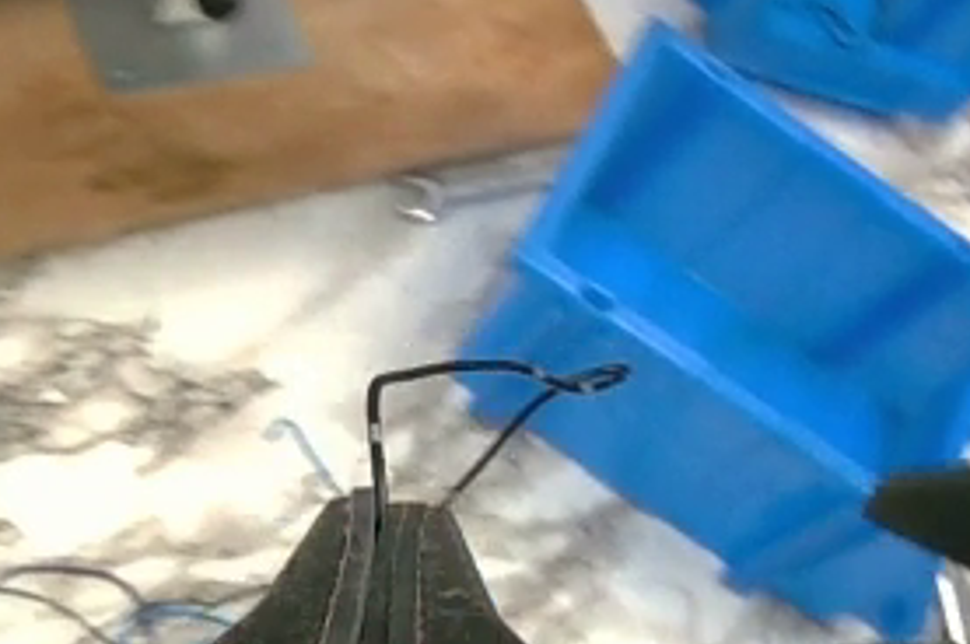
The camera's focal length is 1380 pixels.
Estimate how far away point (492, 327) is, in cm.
55.7
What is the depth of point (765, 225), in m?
0.63
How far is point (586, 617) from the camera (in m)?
0.58
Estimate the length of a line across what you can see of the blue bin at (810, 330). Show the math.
True size: about 17.3 cm
Opposite edges: (656, 512), (887, 187)
Size in the image = sqrt((887 - 656)^2 + (512 - 187)^2) = 399 px
